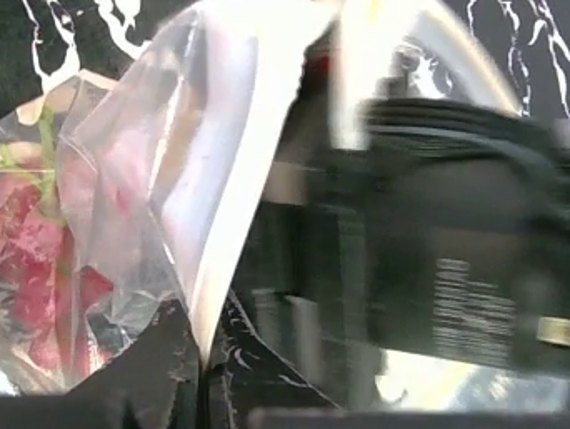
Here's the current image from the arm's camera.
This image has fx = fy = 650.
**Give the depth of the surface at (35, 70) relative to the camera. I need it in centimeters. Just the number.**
25.8

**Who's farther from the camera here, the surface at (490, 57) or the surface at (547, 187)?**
surface at (490, 57)

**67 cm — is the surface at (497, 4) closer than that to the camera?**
yes

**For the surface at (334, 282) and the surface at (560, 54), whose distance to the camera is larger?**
surface at (560, 54)

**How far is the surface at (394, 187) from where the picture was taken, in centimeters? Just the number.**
14.4

